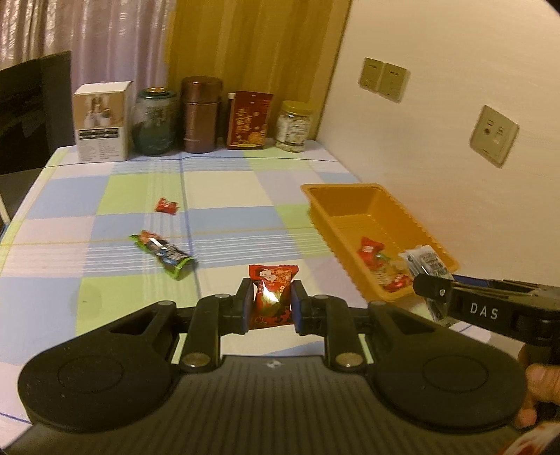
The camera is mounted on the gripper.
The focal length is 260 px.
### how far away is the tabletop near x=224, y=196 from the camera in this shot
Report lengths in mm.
~526 millimeters.

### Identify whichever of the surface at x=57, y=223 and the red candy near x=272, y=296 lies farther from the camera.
The surface at x=57, y=223.

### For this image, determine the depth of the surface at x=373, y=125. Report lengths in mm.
~624 millimeters.

